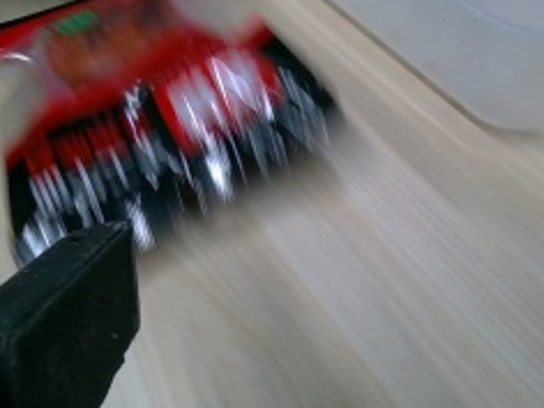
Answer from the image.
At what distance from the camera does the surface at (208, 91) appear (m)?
0.185 m
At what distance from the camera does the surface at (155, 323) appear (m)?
0.160 m
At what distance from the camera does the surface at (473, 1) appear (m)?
0.143 m
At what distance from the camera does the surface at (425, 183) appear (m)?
0.172 m
